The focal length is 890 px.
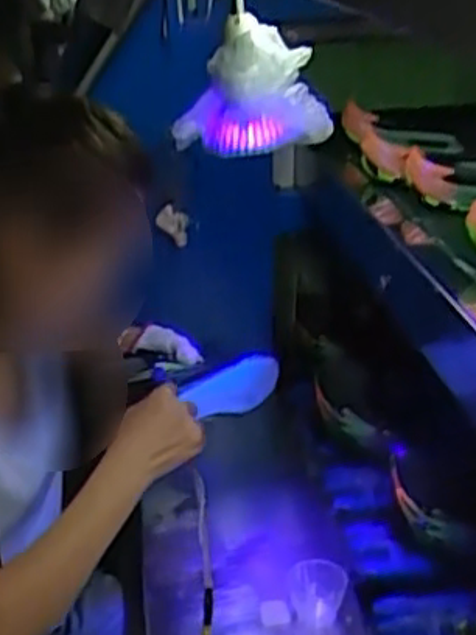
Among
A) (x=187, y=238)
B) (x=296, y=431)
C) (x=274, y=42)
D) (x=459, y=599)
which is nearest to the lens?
(x=274, y=42)

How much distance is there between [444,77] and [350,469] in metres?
0.493

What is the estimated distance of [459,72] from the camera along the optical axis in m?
1.084

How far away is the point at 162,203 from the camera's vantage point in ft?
3.703

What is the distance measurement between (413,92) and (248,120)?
39.9cm

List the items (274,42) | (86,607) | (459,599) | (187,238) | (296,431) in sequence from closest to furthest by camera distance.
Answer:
(274,42), (459,599), (86,607), (187,238), (296,431)

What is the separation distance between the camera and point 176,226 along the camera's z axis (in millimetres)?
1174

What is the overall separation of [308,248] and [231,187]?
166 mm

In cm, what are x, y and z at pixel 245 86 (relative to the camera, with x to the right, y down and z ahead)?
(0.5, -18.6, 73.9)

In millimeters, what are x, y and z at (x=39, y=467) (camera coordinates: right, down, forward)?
(-221, 167, 973)

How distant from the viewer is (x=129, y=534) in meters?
1.312

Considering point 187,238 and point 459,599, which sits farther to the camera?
point 187,238

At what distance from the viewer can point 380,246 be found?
124.5 cm

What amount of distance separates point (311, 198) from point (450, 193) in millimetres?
345

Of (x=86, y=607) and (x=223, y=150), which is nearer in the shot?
(x=223, y=150)

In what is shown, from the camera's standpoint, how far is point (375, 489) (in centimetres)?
110.4

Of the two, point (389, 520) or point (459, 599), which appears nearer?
point (459, 599)

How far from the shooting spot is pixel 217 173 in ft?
3.658

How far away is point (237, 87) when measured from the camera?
0.747 metres

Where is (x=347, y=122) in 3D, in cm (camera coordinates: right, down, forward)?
(12.5, -22.1, 103.9)

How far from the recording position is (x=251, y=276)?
127.4 cm

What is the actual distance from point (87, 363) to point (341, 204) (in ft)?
1.358

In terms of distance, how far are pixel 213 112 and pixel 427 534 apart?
52.6cm
